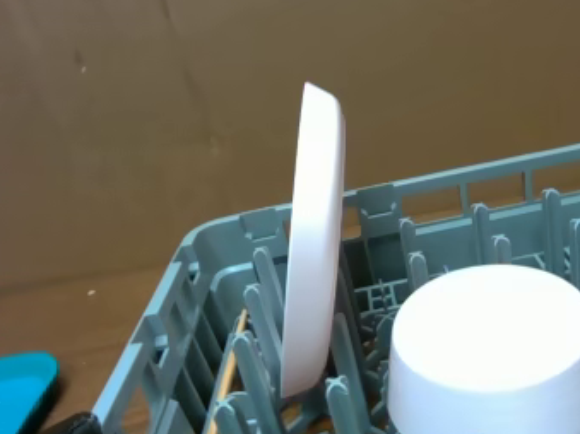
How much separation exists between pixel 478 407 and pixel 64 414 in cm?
34.4

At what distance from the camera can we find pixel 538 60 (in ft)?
1.793

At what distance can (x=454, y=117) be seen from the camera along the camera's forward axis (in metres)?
0.576

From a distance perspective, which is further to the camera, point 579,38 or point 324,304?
point 579,38

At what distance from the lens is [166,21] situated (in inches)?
22.35

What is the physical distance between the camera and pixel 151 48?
57.9 centimetres

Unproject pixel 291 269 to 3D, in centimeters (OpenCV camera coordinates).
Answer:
(0.2, 2.4, 25.2)

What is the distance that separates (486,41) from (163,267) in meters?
0.435

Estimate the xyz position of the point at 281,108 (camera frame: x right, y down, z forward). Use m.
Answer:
(-0.006, -0.113, 0.591)

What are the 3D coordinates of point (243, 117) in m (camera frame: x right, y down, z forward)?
(-0.045, -0.104, 0.598)

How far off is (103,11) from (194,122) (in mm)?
131

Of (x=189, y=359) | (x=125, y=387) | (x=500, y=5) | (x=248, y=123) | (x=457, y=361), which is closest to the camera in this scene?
(x=457, y=361)

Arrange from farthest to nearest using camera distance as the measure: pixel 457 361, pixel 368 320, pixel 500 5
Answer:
pixel 500 5 > pixel 368 320 > pixel 457 361

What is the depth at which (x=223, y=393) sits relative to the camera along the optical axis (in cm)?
37.3

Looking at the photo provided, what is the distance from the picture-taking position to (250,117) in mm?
597

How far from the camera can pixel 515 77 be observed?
0.555 m

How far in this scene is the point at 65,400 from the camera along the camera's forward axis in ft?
1.530

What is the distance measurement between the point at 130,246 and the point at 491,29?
18.22 inches

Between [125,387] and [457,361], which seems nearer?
[457,361]

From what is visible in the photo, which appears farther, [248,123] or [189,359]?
[248,123]

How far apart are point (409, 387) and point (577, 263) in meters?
0.188

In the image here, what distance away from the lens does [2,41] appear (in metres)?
0.592

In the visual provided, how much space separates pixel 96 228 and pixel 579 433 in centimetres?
56.6
